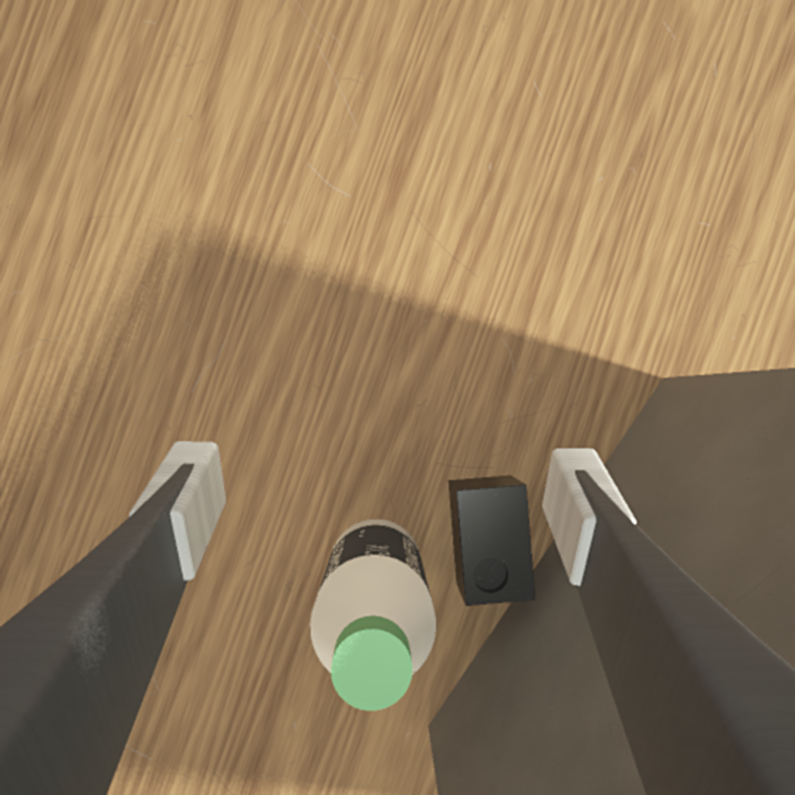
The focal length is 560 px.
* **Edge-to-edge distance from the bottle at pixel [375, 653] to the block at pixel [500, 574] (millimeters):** 20
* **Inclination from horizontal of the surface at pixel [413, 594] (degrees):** 61
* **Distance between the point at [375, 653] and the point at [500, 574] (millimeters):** 119
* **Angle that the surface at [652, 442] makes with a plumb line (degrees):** 0
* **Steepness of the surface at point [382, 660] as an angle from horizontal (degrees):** 0
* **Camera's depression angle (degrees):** 88
